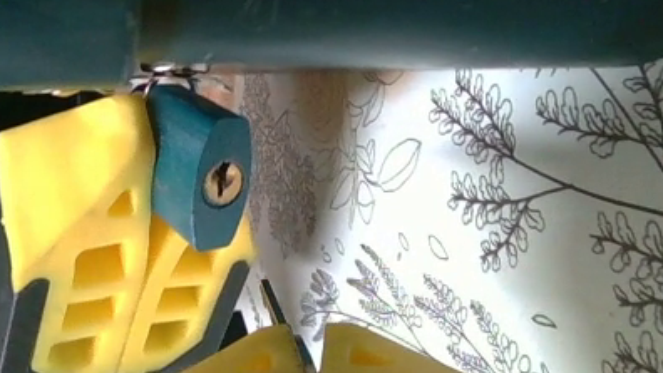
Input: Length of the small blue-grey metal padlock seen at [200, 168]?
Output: 0.028 metres
